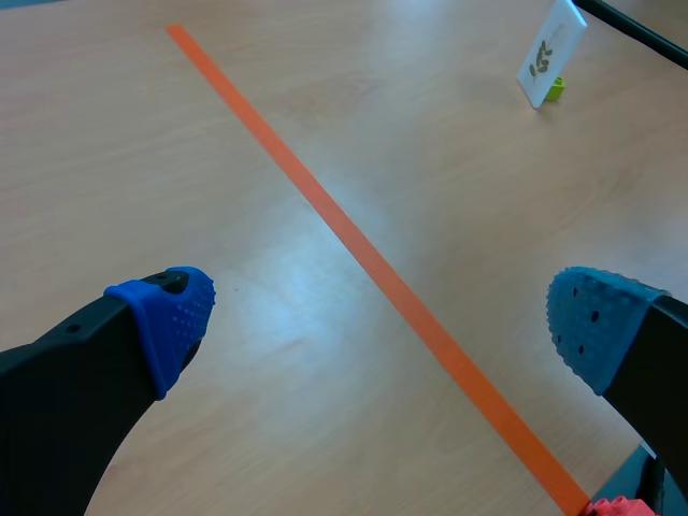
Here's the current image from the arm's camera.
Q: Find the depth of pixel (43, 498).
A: 6.5 centimeters
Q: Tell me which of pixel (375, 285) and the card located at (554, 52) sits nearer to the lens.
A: pixel (375, 285)
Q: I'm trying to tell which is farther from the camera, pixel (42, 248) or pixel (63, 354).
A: pixel (42, 248)
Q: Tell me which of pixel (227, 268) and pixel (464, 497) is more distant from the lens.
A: pixel (227, 268)
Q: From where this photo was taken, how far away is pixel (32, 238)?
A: 29.2 centimeters
